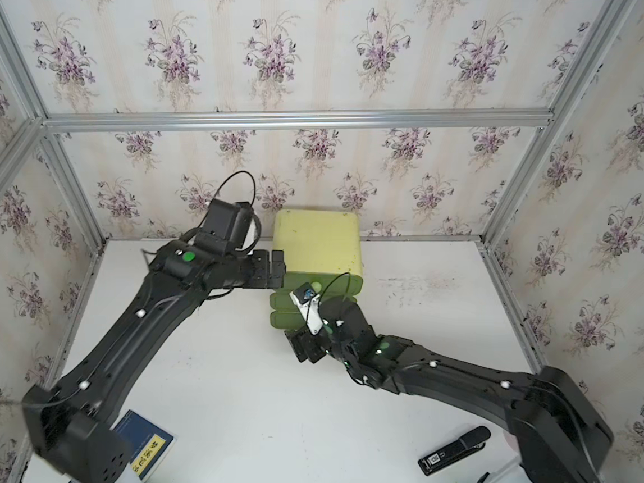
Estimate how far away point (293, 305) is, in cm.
77.4
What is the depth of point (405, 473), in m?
0.82
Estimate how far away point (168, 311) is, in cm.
49.2
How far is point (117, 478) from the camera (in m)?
0.49
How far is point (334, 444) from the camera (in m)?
0.85
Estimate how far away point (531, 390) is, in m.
0.48
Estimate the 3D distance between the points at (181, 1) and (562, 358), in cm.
115.3
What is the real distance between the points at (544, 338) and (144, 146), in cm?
113.3
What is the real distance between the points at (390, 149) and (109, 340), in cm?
86.5
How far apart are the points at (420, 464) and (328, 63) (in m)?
0.87
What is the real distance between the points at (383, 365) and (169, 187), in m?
0.77
